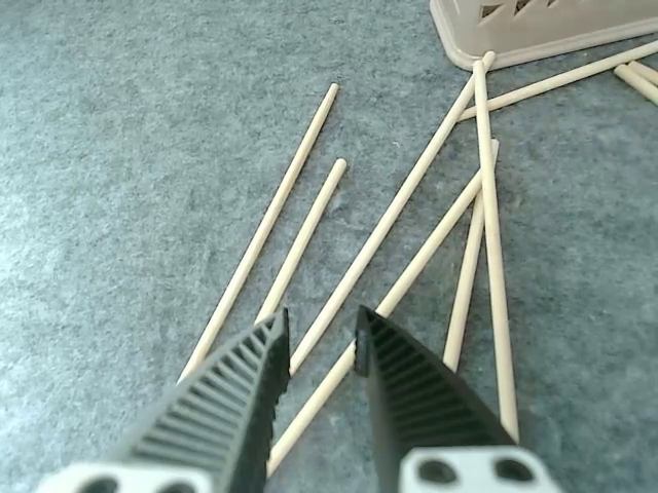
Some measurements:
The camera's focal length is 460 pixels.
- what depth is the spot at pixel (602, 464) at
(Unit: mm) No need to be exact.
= 162
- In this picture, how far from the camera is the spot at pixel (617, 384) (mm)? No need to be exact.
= 173
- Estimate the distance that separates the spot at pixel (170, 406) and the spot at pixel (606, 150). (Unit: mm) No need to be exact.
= 216
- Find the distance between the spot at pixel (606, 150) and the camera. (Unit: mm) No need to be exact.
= 215
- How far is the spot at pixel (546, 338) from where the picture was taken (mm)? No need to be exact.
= 184
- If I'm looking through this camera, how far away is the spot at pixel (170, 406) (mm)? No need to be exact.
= 92
